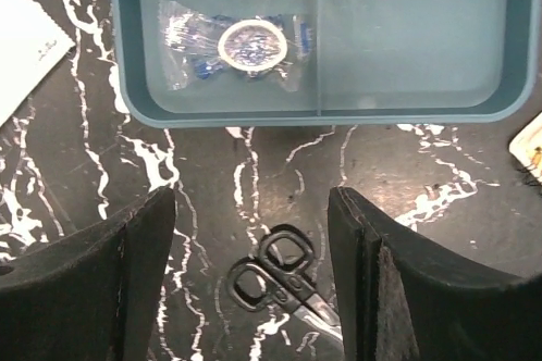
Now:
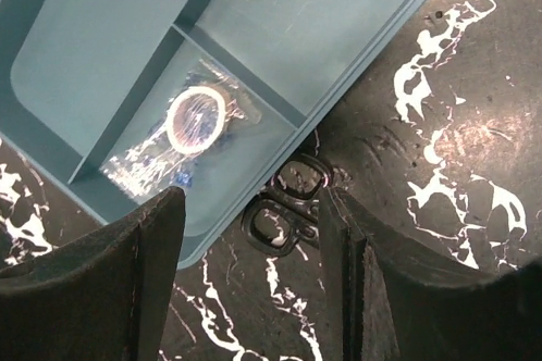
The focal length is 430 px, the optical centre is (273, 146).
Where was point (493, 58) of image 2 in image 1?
[466, 226]
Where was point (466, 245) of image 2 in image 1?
hidden
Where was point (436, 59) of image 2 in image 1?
[427, 217]
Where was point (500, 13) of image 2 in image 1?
[477, 197]
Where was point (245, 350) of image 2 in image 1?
out of view
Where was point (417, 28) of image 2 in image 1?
[419, 192]
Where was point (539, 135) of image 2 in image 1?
hidden
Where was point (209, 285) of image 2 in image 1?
[197, 351]
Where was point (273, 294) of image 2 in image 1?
out of view
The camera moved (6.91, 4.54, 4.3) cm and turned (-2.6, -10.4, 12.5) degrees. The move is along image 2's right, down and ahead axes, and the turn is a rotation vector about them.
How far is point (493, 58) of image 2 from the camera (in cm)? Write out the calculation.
Same point in image 1: (466, 226)
Lens distortion: small
Without the rotation = (466, 226) rotated by (2.6, 10.4, -12.5) degrees = (580, 157)
Parallax in y = 157 - 58 = 99 px
Pixels from centre = 157 - 146 = 11 px
Depth = (focal length × move down - pixels from centre × move ahead) / parallax = (430 × 4.54 - 11 × 4.3) / 99 = (1952.2 - 47.3) / 99 = 1904.9 / 99 = 19.2 cm
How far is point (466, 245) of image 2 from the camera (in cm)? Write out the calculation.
Same point in image 1: hidden, so can't triangulate
Depth ≈ 21.5 cm
